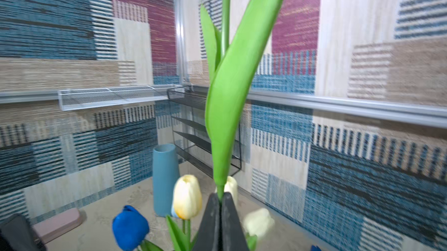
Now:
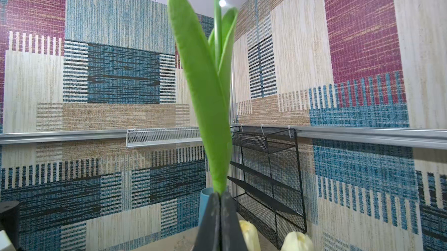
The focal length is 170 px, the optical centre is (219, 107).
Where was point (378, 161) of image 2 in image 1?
[292, 117]
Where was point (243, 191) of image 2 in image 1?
[193, 144]
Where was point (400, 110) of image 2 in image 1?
[311, 80]
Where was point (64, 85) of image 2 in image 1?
out of view
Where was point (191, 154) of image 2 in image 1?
[141, 113]
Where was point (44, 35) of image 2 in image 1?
out of view
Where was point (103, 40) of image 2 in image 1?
out of view
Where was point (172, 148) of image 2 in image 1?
[118, 109]
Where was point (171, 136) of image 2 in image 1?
[117, 97]
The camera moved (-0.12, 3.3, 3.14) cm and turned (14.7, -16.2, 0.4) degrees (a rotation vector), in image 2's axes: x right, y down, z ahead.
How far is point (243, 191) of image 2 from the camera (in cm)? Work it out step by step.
Match in image 1: (193, 144)
Lens distortion: small, but non-square pixels can throw off triangulation
Depth: about 82.6 cm
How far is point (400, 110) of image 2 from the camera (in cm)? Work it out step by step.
Match in image 1: (311, 80)
Lens distortion: small
With the camera's turn undone = (311, 80) rotated by (-14.7, 16.2, -0.4) degrees = (385, 122)
Shift in x = 385 - 400 = -15 px
Pixels from centre = 385 - 219 = 166 px
Depth = (focal length * move right - pixels from centre * move ahead) / shift = (170 * (-0.12) - 166 * 3.14) / (-15) = (-20.4 - 521.24) / (-15) = -541.64 / (-15) = 36.1 cm
